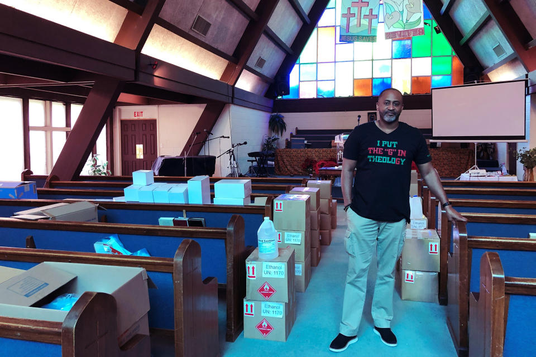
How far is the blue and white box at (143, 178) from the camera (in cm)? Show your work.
Edge pixels: (132, 178), (153, 178)
True size ≈ 18.7 cm
Apparent size = 153 - 132 = 21 px
Focal length ≈ 390 px
Depth = focal length · true size / apparent size = 390 · 18.7 / 21 = 347.3 cm
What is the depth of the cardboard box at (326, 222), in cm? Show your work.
Edge pixels: (325, 214), (325, 230)
True size ≈ 18.6 cm
Apparent size = 230 - 214 = 16 px
Depth = focal length · true size / apparent size = 390 · 18.6 / 16 = 453.4 cm
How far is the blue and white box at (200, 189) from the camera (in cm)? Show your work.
Edge pixels: (199, 175), (199, 204)
True size ≈ 22.7 cm
Apparent size = 204 - 175 = 29 px
Depth = focal length · true size / apparent size = 390 · 22.7 / 29 = 305.3 cm
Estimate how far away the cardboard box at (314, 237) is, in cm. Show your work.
Edge pixels: (315, 230), (315, 248)
True size ≈ 16.9 cm
Apparent size = 248 - 230 = 18 px
Depth = focal length · true size / apparent size = 390 · 16.9 / 18 = 366.2 cm
